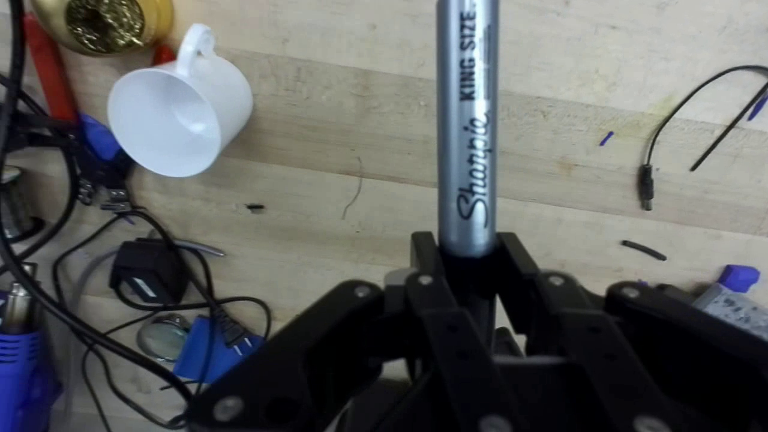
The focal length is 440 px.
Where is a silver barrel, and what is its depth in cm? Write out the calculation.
Pixel: (473, 161)
Edges: (437, 128), (496, 128)
Span in the image = 496 - 437 = 59 px
Real span ~ 1.9 cm
Depth = focal length * real span / span in the image = 440 * 1.9 / 59 = 14.2 cm
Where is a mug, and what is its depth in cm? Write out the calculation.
Pixel: (180, 104)
Edges: (126, 151), (237, 69)
Span in the image = sqrt((237 - 126)**2 + (151 - 69)**2) = 138 px
Real span ~ 9.9 cm
Depth = focal length * real span / span in the image = 440 * 9.9 / 138 = 31.6 cm
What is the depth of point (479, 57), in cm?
13.6
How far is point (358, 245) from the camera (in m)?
0.424
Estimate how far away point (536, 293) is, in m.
0.130
